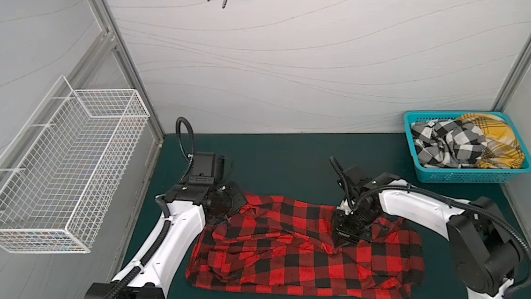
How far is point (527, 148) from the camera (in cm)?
106.1
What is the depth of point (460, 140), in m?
1.077
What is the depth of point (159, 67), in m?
1.066
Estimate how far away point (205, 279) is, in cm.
88.9
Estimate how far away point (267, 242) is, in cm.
95.7
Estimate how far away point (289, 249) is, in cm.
94.2
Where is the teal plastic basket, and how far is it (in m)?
(465, 147), 1.061 m
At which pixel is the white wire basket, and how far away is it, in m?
(53, 188), 0.697 m
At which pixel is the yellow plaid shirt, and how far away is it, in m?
(502, 149), 1.053 m
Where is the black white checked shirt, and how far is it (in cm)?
(440, 143), 111.6 cm
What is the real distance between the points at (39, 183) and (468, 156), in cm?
109.2
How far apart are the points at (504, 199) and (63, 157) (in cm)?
119.8
